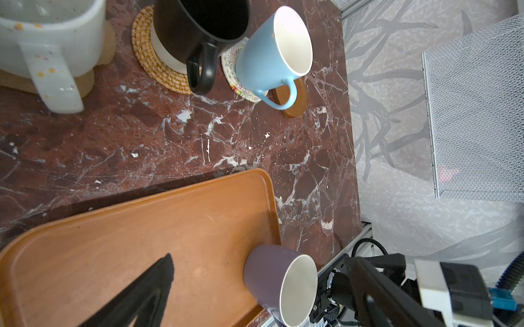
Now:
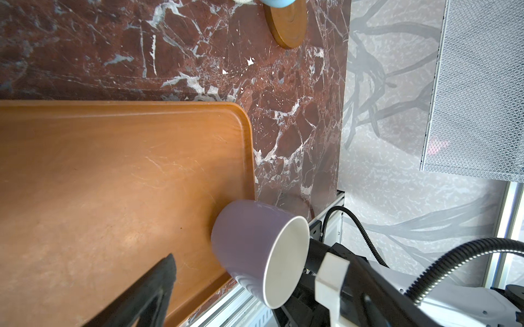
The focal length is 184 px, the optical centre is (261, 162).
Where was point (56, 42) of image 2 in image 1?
[165, 159]
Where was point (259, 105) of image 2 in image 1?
[276, 163]
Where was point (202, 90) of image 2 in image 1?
[236, 163]
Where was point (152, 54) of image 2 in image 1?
[207, 150]
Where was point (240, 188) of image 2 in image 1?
[268, 230]
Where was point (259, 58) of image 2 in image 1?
[273, 130]
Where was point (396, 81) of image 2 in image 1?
[399, 117]
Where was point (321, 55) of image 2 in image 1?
[324, 111]
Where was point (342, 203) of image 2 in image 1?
[370, 235]
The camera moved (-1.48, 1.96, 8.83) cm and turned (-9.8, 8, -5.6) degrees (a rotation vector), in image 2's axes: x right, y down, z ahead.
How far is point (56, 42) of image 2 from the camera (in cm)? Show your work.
In image 1: (165, 159)
Lens distortion: small, but non-square pixels can throw off triangulation
Depth ≈ 12.3 cm
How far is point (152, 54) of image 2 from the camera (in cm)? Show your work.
In image 1: (207, 150)
Lens distortion: small, but non-square pixels can throw off triangulation
Depth ≈ 16.6 cm
